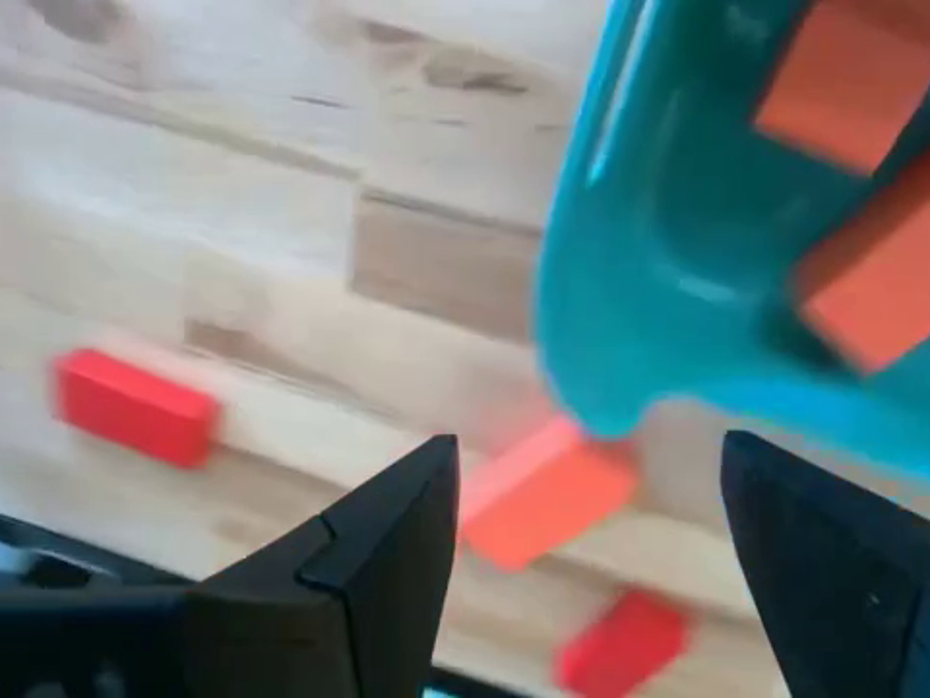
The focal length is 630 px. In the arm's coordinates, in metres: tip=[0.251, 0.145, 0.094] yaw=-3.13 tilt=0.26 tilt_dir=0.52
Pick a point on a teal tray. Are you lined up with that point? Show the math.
Teal tray: pixel (694, 206)
Where the gripper would land: (643, 269)
Gap right in the image ≈ 0.013 m
Gap up in the image ≈ 0.019 m
Image right, in the arm's axes = (cos(yaw), sin(yaw)) = (cos(-3.13), sin(-3.13)) = (-1.000, -0.012)
Image up, in the arm's axes = (-sin(yaw), cos(yaw)) = (0.012, -1.000)
Move = gap right × image right + gap up × image up = 0.013 × (-1.000, -0.012) + 0.019 × (0.012, -1.000) = (-0.013, -0.019) m
New position = tip + move = (0.251, 0.145) + (-0.013, -0.019) = (0.238, 0.126) m
Length of the move = √((-0.013)² + (-0.019)²) = 0.023 m
Lined up (within 0.02 m)? 0.023 ≥ 0.02, so no
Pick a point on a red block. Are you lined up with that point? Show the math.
Red block: pixel (123, 404)
Where the gripper would land: (643, 269)
Gap right in the image ≈ -0.201 m
Gap up in the image ≈ -0.068 m
Image right, in the arm's axes = (cos(yaw), sin(yaw)) = (cos(-3.13), sin(-3.13)) = (-1.000, -0.012)
Image up, in the arm's axes = (-sin(yaw), cos(yaw)) = (0.012, -1.000)
Move = gap right × image right + gap up × image up = -0.201 × (-1.000, -0.012) + (-0.068) × (0.012, -1.000) = (0.200, 0.070) m
New position = tip + move = (0.251, 0.145) + (0.200, 0.070) = (0.451, 0.215) m
Length of the move = √(0.200² + 0.070²) = 0.212 m
Lined up (within 0.02 m)? 0.212 ≥ 0.02, so no
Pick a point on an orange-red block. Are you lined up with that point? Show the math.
Orange-red block: pixel (539, 493)
Where the gripper would land: (643, 269)
Gap right in the image ≈ -0.027 m
Gap up in the image ≈ -0.074 m
Image right, in the arm's axes = (cos(yaw), sin(yaw)) = (cos(-3.13), sin(-3.13)) = (-1.000, -0.012)
Image up, in the arm's axes = (-sin(yaw), cos(yaw)) = (0.012, -1.000)
Move = gap right × image right + gap up × image up = -0.027 × (-1.000, -0.012) + (-0.074) × (0.012, -1.000) = (0.026, 0.074) m
New position = tip + move = (0.251, 0.145) + (0.026, 0.074) = (0.277, 0.219) m
Length of the move = √(0.026² + 0.074²) = 0.078 m
Lined up (within 0.02 m)? 0.078 ≥ 0.02, so no
